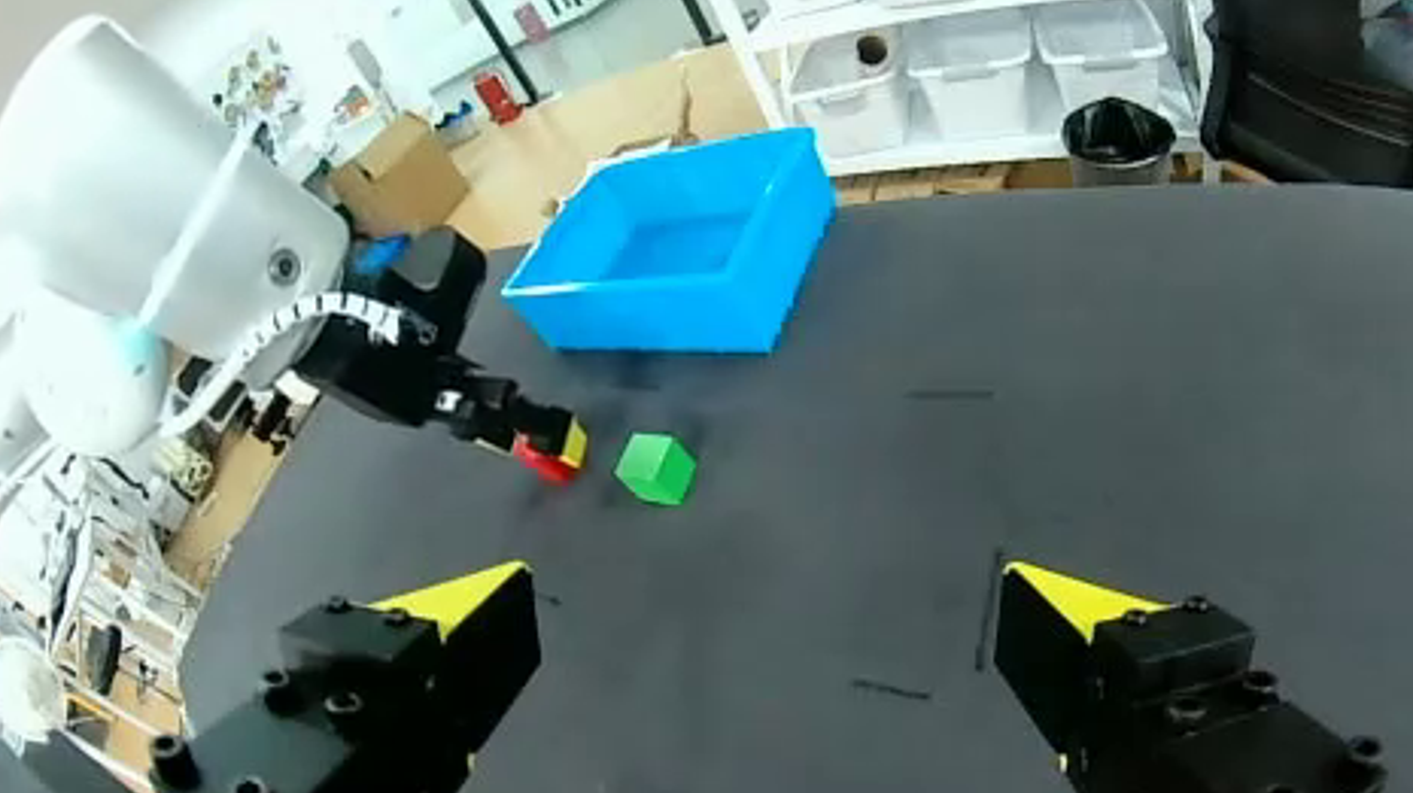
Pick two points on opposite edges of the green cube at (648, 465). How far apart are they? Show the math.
Physical span ≈ 4.2 cm
Edge pixels: (621, 456), (690, 479)
Apparent span = √((690 - 621)² + (479 - 456)²) = 73 px
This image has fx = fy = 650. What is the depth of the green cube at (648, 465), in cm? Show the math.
Depth = focal length · physical span / apparent span = 650 · 4.2 / 73 = 37.4 cm
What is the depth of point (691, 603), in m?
0.314
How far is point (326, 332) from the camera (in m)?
0.244
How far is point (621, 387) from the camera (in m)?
0.453
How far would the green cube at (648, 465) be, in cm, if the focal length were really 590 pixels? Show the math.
Depth = focal length · physical span / apparent span = 590 · 4.2 / 73 = 33.9 cm
